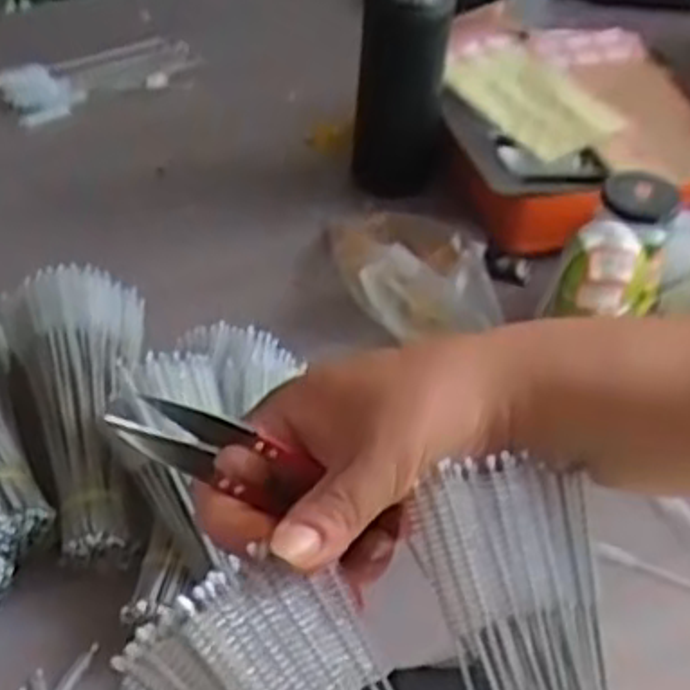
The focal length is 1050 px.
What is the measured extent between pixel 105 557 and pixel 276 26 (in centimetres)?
73.6

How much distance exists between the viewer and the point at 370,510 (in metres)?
0.337

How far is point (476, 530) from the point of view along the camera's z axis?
352 mm

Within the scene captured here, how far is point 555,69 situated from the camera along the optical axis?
1169 mm

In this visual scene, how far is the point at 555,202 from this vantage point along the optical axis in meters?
0.980

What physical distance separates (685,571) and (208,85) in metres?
0.706

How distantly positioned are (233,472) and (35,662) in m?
0.378

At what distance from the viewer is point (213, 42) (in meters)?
1.158

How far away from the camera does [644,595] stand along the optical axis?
0.736 meters

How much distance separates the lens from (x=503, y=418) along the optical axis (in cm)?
36.5

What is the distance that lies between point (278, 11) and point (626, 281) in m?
0.645

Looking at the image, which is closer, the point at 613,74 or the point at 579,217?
the point at 579,217

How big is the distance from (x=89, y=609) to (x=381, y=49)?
533 millimetres

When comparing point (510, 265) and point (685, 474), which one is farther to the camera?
point (510, 265)

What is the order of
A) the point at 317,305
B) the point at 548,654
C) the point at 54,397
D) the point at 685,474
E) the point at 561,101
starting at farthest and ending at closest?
the point at 561,101 → the point at 317,305 → the point at 54,397 → the point at 685,474 → the point at 548,654

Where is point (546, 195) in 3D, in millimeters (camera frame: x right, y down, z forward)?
(185, -136, 973)

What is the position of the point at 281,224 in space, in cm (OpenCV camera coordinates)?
(-5.9, -11.3, 99.9)

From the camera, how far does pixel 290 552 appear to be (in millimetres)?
322

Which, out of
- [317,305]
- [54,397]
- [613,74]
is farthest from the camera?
[613,74]

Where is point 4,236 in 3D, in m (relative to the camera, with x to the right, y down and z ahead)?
(-0.316, -0.099, 0.990)

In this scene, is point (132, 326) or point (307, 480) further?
point (132, 326)

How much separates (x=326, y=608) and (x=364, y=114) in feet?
2.437

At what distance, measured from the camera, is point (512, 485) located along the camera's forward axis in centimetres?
36.7
